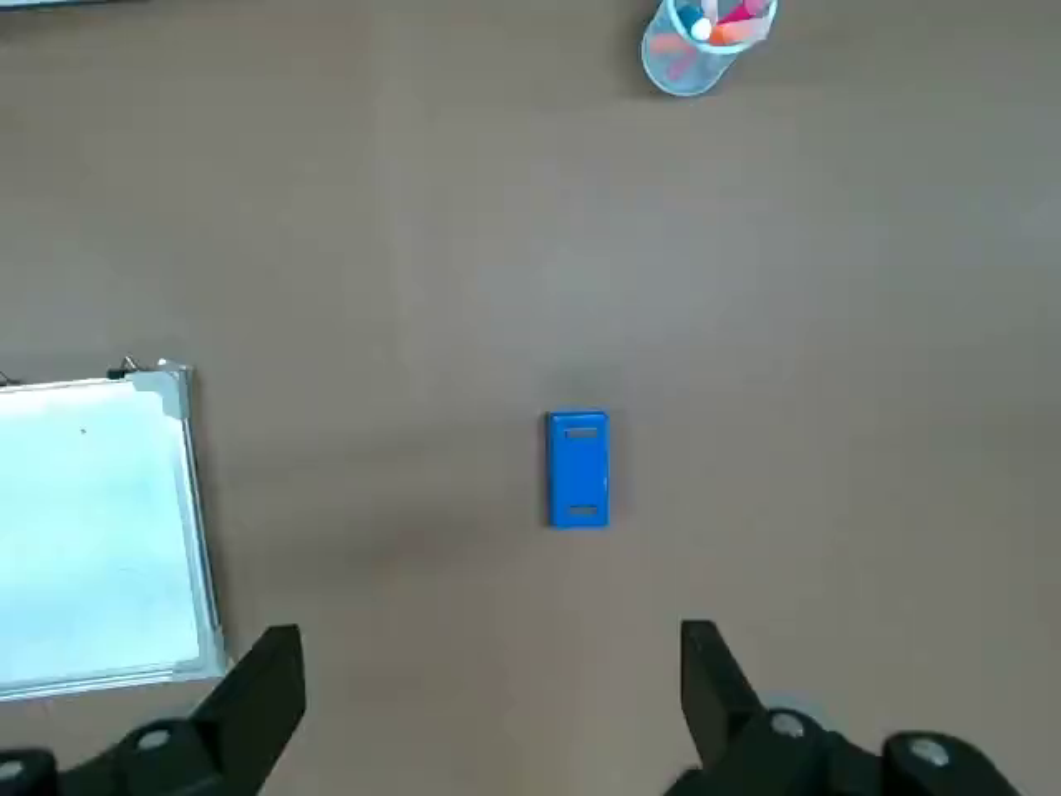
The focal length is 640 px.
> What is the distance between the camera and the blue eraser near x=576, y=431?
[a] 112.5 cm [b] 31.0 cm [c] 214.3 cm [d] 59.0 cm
[d] 59.0 cm
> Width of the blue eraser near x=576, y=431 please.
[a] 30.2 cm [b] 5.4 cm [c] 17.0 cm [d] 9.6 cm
[b] 5.4 cm
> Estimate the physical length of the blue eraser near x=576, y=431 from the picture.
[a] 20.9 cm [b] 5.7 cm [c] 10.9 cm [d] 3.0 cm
[c] 10.9 cm
